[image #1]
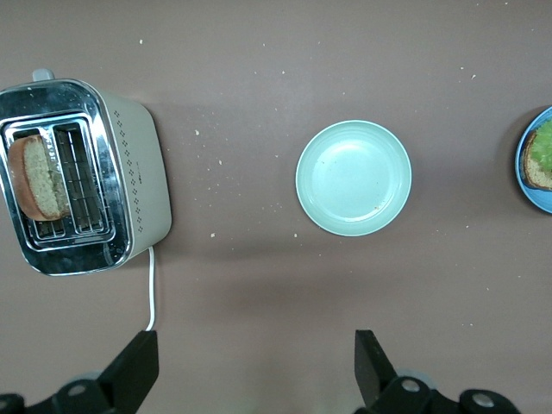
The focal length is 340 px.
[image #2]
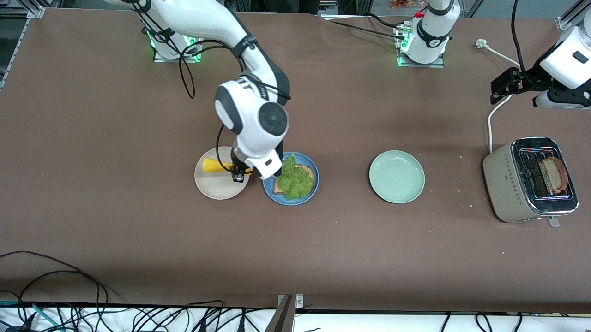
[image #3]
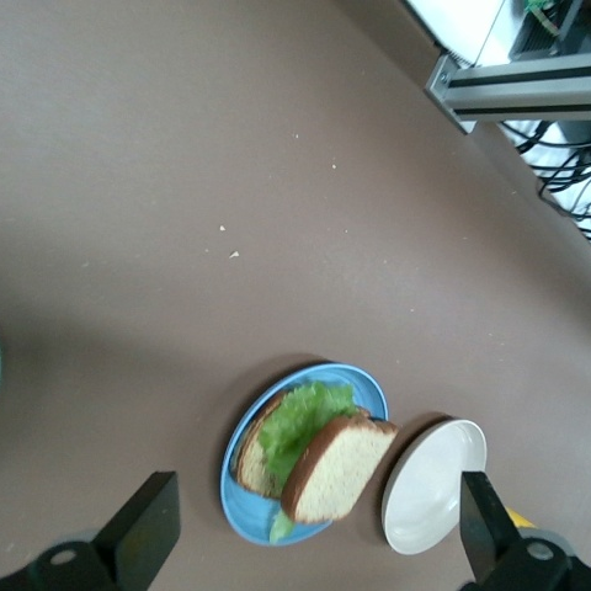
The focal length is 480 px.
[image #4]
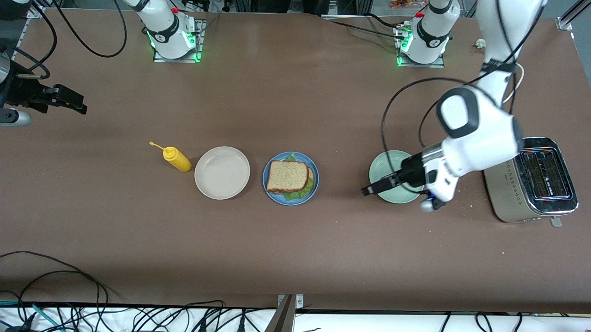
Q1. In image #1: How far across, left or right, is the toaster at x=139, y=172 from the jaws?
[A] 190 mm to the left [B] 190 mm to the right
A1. A

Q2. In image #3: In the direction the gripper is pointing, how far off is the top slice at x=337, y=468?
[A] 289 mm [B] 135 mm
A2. A

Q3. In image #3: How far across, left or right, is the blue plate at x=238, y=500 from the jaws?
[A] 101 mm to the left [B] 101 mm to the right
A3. A

